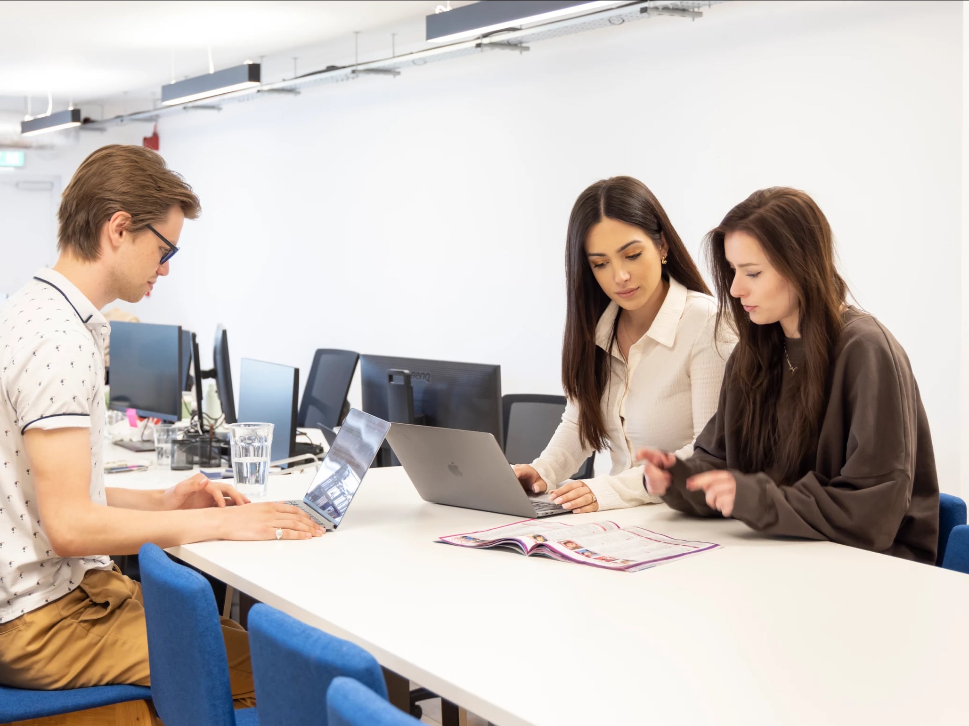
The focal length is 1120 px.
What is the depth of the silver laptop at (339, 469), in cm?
224.2
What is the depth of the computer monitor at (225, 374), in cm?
429.7
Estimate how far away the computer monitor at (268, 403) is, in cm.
354.3
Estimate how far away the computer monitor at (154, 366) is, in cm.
417.2
